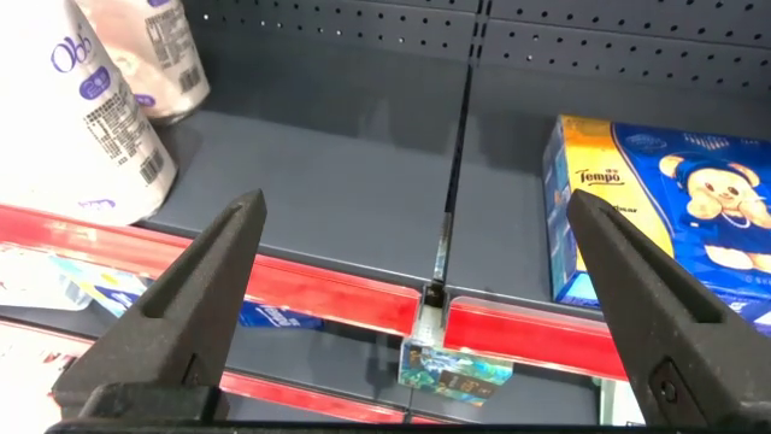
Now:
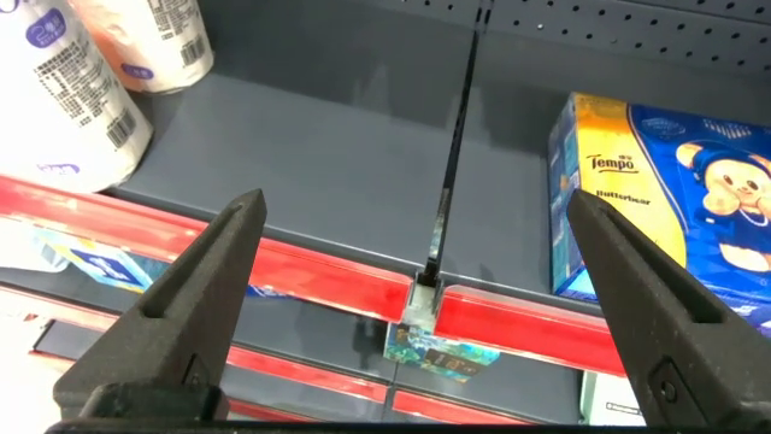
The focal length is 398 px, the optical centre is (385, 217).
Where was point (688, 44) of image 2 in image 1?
[667, 66]
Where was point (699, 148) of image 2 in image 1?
[680, 160]
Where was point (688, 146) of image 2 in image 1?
[670, 158]
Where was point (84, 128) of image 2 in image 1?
[121, 167]
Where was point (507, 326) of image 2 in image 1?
[513, 334]
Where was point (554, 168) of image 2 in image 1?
[548, 185]
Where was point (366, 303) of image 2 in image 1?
[378, 319]
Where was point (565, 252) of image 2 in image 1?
[562, 262]
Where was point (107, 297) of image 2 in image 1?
hidden
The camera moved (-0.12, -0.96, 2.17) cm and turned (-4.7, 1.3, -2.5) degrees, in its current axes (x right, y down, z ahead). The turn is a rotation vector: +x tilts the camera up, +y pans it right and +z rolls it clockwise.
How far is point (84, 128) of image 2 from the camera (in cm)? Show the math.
Same point in image 1: (121, 167)
Lens distortion: small
Without the rotation = (121, 167) rotated by (4.7, -1.3, 2.5) degrees = (107, 120)
Disparity in x = 107 - 84 = 23 px
Pixels from centre = 107 - 385 = -278 px
Depth = (focal length * move right - pixels from centre * move ahead) / disparity = (398 * (-0.12) - (-278) * 2.17) / 23 = (-47.76 - (-603.26)) / 23 = 555.5 / 23 = 24.2 cm
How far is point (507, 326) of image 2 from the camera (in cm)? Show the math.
Same point in image 1: (513, 334)
Lens distortion: small
Without the rotation = (513, 334) rotated by (4.7, -1.3, 2.5) degrees = (496, 304)
Disparity in y = 304 - 326 = -22 px
Pixels from centre = 304 - 217 = 87 px
Depth = (focal length * move down - pixels from centre * move ahead) / disparity = (398 * (-0.96) - 87 * 2.17) / (-22) = (-382.08 - 188.79) / (-22) = -570.87 / (-22) = 25.9 cm
